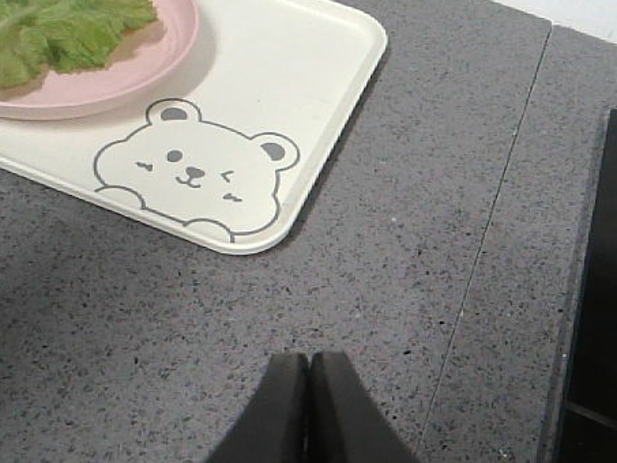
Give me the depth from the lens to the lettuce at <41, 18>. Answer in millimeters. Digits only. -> 446
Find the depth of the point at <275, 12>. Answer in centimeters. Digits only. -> 53.6
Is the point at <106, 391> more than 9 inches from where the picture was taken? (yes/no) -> yes
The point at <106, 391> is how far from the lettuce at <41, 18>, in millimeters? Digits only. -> 263
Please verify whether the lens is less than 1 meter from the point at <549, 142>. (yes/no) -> yes
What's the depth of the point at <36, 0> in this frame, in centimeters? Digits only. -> 45.7
